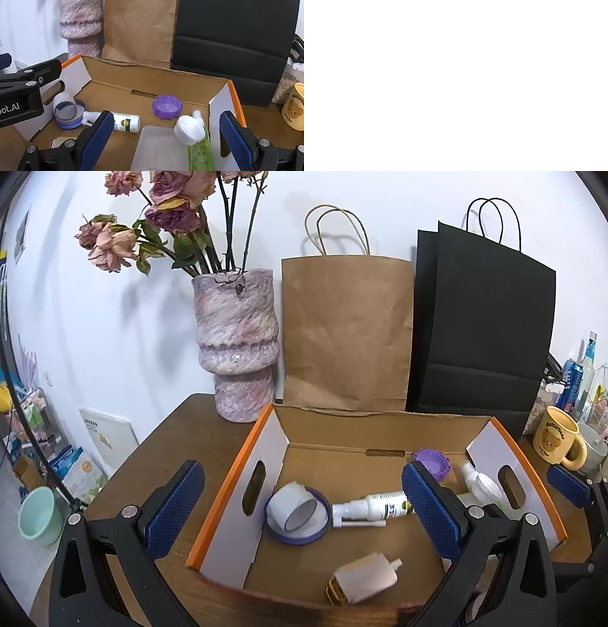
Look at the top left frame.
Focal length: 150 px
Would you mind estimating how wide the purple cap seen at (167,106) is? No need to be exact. The purple cap seen at (167,106) measures 0.05 metres across.
